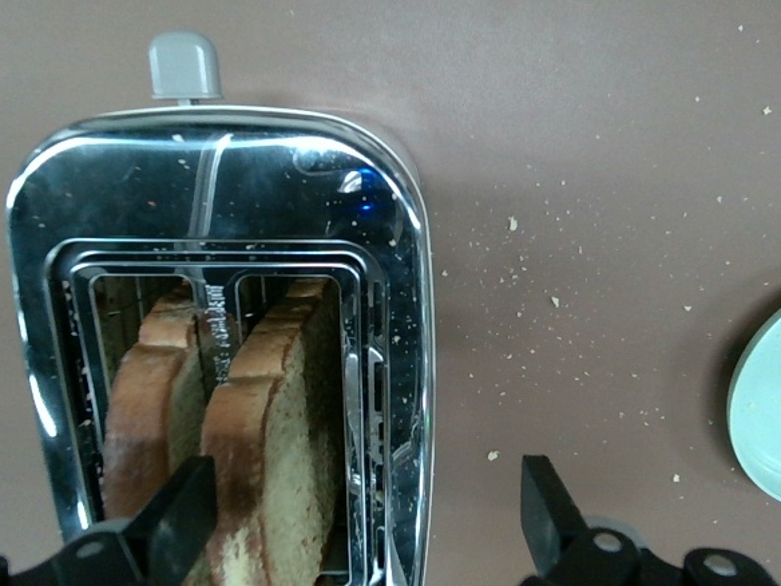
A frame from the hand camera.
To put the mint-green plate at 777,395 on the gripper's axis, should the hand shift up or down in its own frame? Down.
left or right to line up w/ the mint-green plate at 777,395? Right.
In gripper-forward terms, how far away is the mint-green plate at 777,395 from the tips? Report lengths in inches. 8.7 in.
